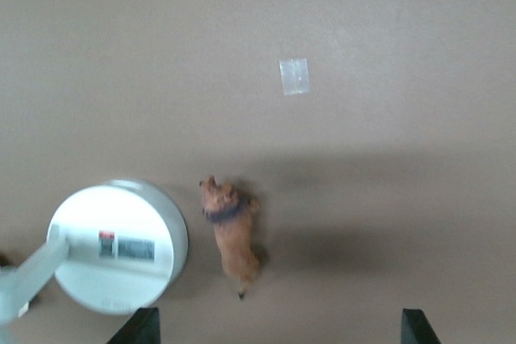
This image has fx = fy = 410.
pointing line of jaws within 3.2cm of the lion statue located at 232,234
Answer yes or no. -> no
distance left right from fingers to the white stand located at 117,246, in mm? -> left by 162mm
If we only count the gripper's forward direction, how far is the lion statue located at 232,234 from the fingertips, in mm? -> ~167mm
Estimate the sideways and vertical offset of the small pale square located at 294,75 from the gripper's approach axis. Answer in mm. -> left by 2mm, then up by 122mm
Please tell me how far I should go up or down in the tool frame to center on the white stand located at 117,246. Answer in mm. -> down by 31mm
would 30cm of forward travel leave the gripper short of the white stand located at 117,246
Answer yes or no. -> no
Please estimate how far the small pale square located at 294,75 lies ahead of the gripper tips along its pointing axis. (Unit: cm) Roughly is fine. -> ~21cm
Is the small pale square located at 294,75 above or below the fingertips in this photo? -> above
